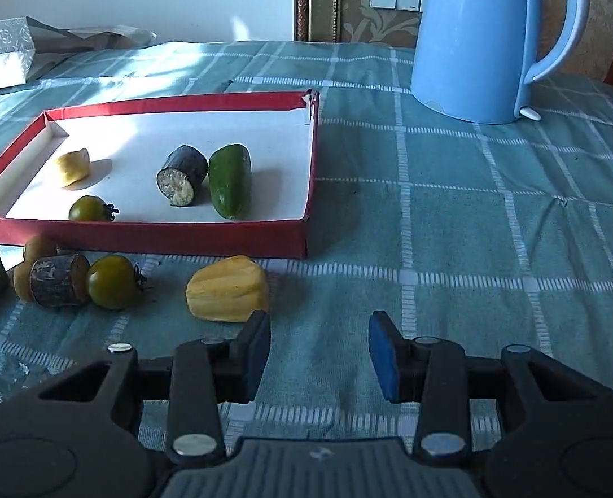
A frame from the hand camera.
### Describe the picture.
A black gripper is over a cloth-covered table with a red-rimmed white tray, several vegetable-like pieces in and beside it, and a blue jug-like vessel behind.

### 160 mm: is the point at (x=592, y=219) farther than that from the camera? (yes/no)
Yes.

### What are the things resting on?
A cloth-covered table

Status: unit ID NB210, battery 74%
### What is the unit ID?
NB210

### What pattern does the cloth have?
It has pale lines crossing in a checked pattern.

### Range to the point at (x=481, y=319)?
250 mm, roughly.

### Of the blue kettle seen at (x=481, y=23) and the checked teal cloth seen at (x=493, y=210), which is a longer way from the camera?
It's the blue kettle.

